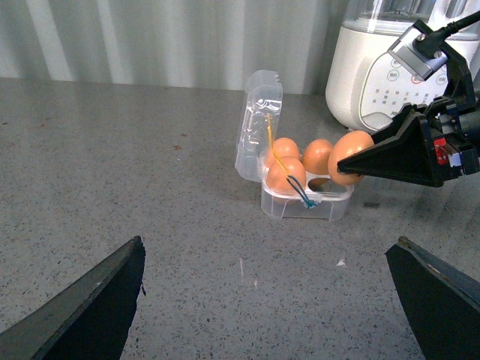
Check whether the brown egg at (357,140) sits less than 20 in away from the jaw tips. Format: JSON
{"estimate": true}
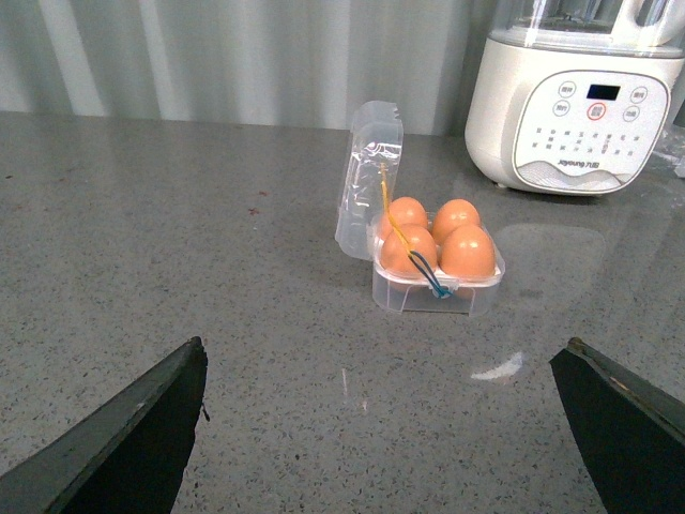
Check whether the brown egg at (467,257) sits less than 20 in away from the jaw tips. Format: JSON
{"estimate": true}
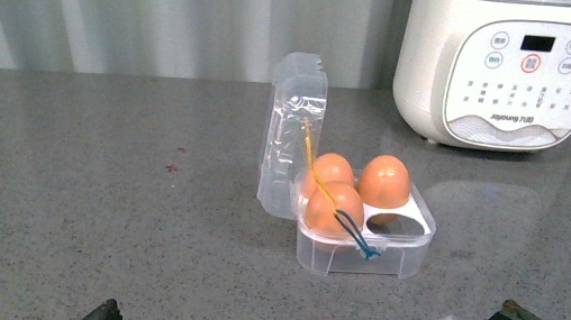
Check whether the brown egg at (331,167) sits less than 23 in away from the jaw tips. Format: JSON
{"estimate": true}
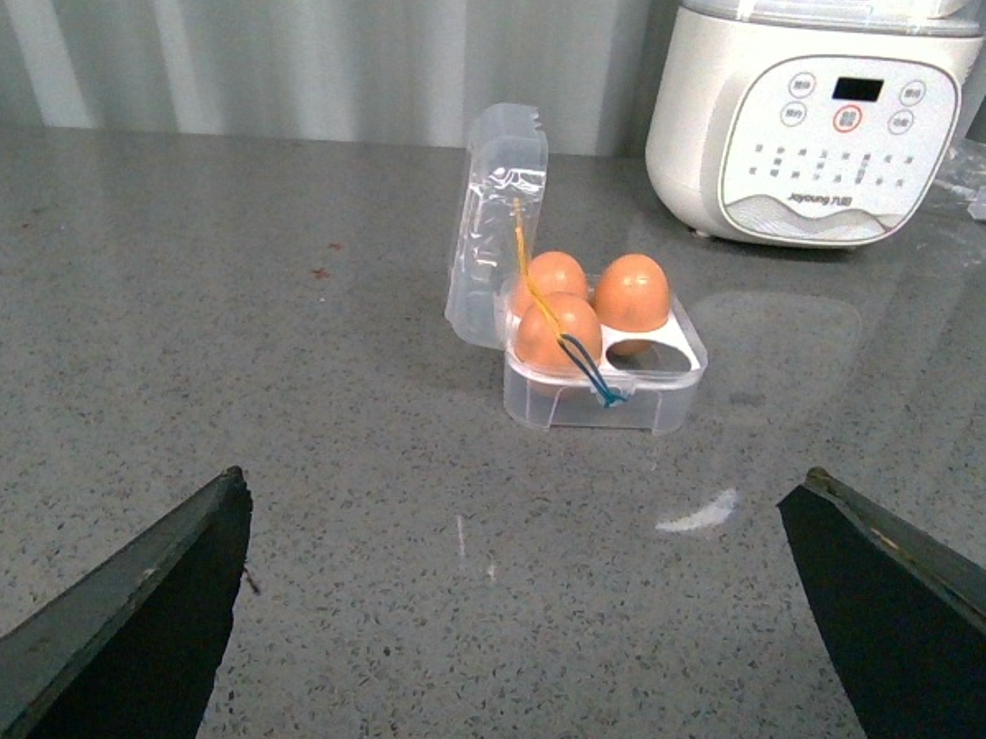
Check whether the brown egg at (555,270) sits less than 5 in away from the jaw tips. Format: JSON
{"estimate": false}
